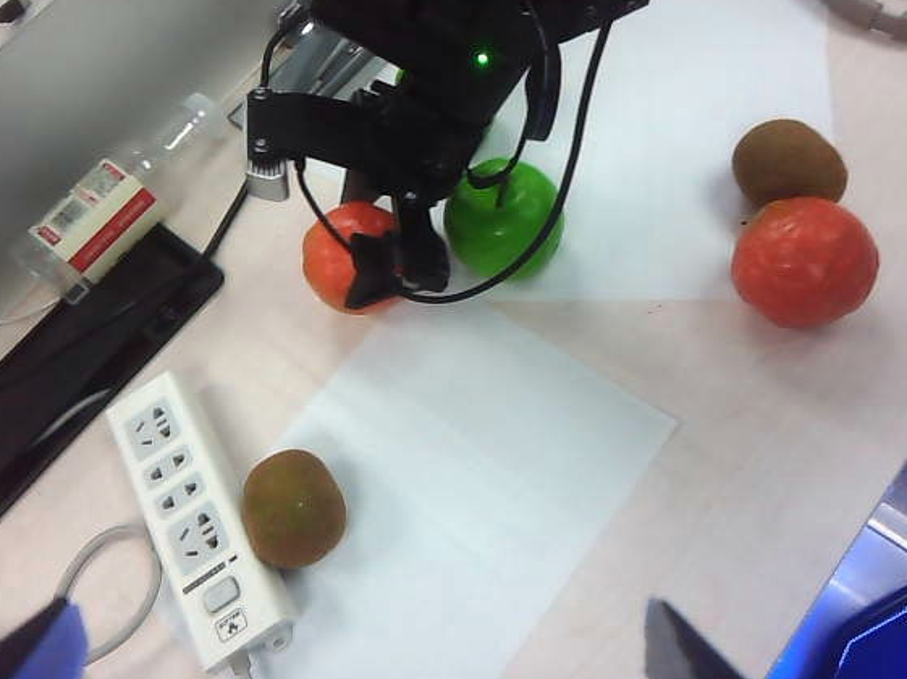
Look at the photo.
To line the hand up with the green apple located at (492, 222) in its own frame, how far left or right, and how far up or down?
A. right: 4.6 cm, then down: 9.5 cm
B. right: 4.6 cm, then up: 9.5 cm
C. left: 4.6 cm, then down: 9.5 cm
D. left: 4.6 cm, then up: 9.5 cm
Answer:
A.
